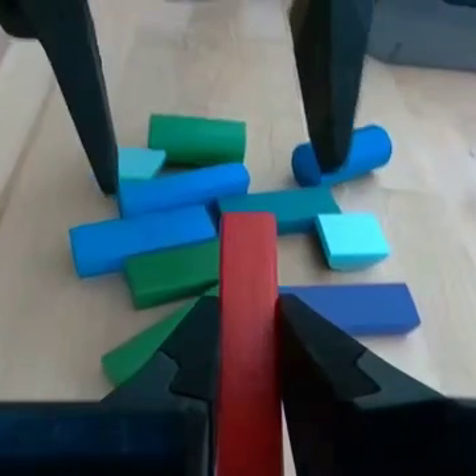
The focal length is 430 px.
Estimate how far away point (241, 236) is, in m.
0.112
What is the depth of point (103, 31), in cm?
37.2
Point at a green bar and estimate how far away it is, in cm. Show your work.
Location: (173, 273)
Edge pixels: (169, 249), (179, 298)
Apparent size = √((179 − 169)² + (298 − 249)²) = 50 px
Real size ≈ 2.6 cm
Depth = focal length × real size ÷ apparent size = 430 × 2.6 ÷ 50 = 22.4 cm
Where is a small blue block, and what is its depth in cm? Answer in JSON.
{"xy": [109, 239], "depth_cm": 22.1}
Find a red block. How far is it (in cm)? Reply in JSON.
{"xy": [250, 401], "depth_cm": 9.1}
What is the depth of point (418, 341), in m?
0.223
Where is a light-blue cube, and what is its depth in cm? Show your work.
Location: (356, 246)
Edge pixels: (345, 214), (362, 267)
Apparent size = √((362 − 345)² + (267 − 214)²) = 56 px
Real size ≈ 3.2 cm
Depth = focal length × real size ÷ apparent size = 430 × 3.2 ÷ 56 = 24.6 cm
